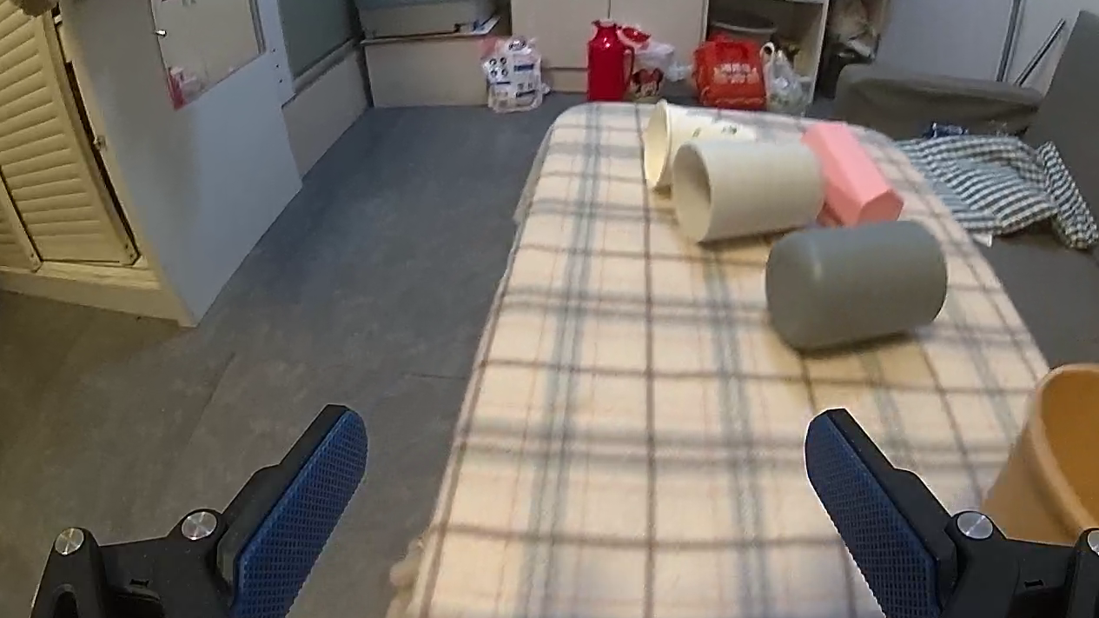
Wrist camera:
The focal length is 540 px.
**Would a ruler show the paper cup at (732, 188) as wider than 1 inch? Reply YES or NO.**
YES

